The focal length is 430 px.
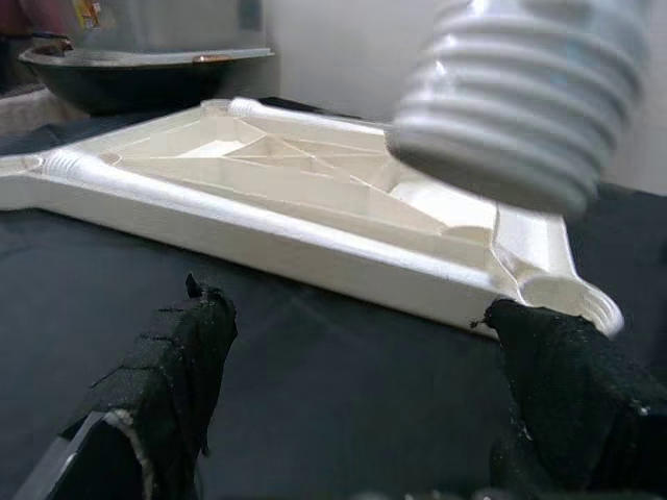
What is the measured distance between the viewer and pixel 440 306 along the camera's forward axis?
25.7cm

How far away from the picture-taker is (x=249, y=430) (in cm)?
18.6

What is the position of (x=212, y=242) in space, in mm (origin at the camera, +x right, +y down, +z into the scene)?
(-91, -6, 309)

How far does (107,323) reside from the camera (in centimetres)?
24.4

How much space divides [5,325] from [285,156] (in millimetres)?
278

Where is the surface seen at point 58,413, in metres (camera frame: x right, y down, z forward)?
(-0.125, 0.073, 0.189)

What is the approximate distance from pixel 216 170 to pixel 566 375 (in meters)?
0.380

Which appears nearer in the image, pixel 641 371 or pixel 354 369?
pixel 641 371

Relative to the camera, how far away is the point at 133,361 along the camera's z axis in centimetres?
6.9

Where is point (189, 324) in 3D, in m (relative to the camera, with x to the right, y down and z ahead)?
(-0.028, 0.014, 0.080)

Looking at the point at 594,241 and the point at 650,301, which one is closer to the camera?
the point at 650,301

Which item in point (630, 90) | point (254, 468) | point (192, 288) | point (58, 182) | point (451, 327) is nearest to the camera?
point (192, 288)

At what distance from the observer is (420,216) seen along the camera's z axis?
0.322m

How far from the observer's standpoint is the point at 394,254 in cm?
27.4

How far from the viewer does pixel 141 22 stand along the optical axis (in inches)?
23.38

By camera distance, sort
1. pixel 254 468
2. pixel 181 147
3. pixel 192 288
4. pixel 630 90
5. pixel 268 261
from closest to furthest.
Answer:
pixel 192 288 → pixel 630 90 → pixel 254 468 → pixel 268 261 → pixel 181 147

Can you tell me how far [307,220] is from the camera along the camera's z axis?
325mm

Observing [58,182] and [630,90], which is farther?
[58,182]

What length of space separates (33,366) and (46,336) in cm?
2.2

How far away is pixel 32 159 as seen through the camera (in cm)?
39.1

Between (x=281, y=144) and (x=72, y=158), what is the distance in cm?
20.8

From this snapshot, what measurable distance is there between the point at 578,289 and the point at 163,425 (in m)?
0.243

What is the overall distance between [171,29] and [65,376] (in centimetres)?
57.7
